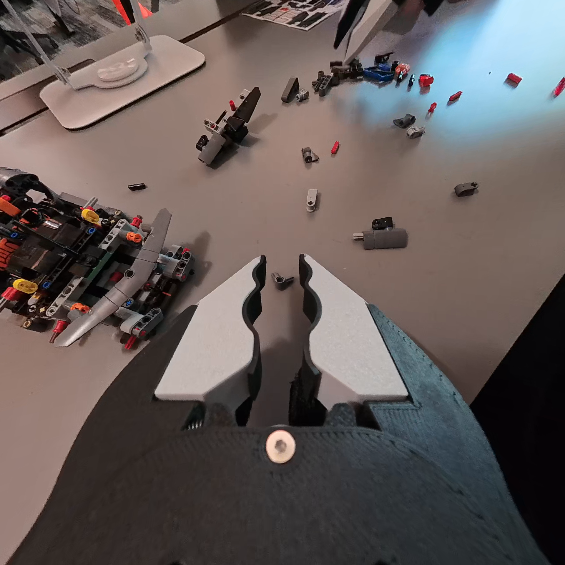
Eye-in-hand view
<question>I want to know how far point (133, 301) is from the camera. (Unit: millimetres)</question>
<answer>174 millimetres</answer>
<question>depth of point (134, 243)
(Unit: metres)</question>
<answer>0.198 metres</answer>
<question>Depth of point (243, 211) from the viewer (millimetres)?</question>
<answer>223 millimetres</answer>
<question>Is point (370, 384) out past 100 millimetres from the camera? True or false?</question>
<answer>False</answer>
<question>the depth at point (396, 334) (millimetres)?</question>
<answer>81 millimetres</answer>
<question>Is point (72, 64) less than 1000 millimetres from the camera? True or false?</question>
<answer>True</answer>
